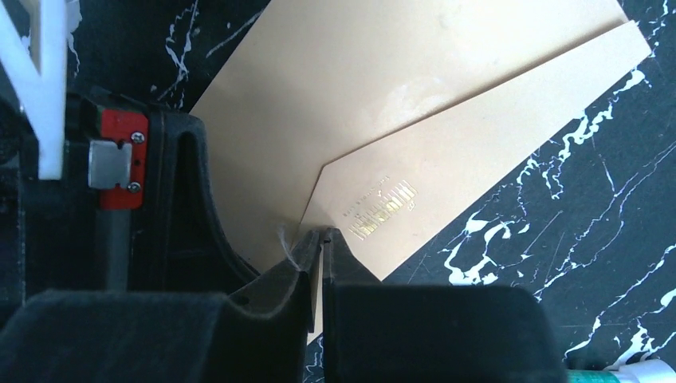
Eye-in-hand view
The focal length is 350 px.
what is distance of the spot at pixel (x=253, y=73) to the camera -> 12.0 cm.
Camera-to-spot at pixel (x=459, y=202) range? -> 14.8 cm.
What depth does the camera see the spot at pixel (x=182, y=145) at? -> 8.2 cm.
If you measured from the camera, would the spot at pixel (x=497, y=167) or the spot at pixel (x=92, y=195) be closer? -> The spot at pixel (x=92, y=195).
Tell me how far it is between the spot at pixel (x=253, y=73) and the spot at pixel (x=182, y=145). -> 4.9 cm.
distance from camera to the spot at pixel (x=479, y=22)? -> 11.7 cm.
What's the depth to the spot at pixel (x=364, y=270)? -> 9.7 cm.
